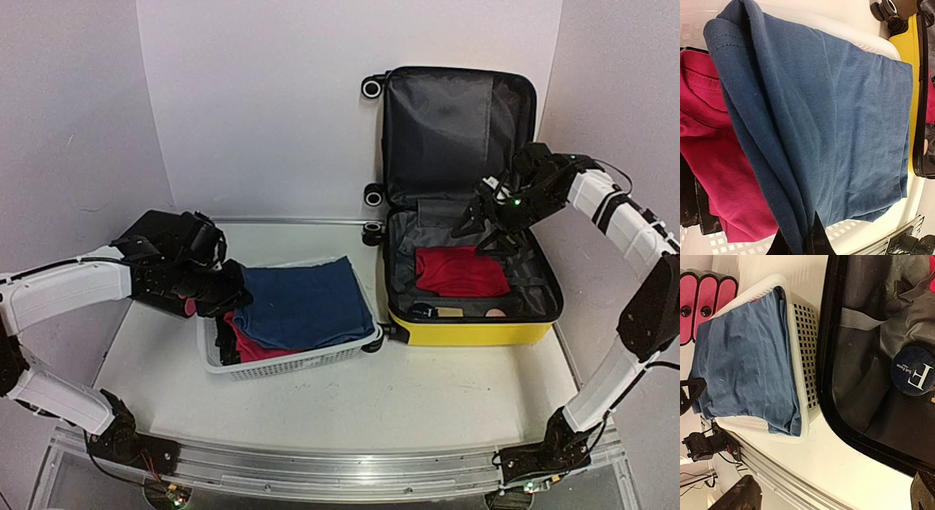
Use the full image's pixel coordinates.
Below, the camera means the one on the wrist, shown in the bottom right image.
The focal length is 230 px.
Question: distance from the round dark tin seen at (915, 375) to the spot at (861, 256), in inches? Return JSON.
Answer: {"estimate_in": 6.4}

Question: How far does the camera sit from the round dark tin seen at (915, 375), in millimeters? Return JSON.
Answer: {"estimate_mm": 264}

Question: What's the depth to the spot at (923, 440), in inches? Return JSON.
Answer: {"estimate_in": 9.0}

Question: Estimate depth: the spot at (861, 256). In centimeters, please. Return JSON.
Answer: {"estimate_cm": 23.8}

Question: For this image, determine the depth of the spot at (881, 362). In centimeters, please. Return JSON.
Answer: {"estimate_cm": 30.8}

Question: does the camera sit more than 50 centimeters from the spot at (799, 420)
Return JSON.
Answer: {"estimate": false}

